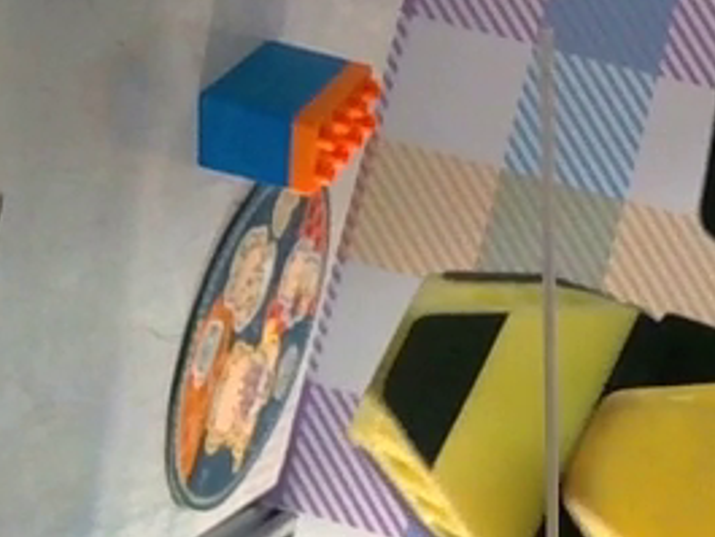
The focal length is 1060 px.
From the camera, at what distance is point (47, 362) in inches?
14.48

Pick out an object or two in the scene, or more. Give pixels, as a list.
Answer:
- card (549, 265)

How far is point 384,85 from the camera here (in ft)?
2.425

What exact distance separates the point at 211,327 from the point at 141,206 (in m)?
0.105

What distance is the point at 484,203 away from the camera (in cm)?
72.3

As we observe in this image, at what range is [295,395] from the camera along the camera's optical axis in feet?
2.166

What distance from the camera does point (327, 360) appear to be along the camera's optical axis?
0.749 meters

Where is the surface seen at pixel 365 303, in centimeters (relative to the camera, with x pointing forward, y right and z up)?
(74.2, 0.8, -2.4)

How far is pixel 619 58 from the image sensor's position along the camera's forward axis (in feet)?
2.299

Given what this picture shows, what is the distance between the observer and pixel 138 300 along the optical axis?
0.420m

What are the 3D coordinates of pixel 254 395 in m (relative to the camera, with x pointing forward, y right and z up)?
(0.581, -0.052, -0.066)

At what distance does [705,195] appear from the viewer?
8.50 inches

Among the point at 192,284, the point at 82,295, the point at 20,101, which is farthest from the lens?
the point at 192,284

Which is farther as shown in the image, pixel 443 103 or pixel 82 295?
pixel 443 103

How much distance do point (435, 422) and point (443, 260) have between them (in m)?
0.566

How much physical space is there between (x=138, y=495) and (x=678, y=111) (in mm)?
427

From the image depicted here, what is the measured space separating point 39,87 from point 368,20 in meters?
0.300

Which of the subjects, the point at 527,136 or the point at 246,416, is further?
the point at 527,136
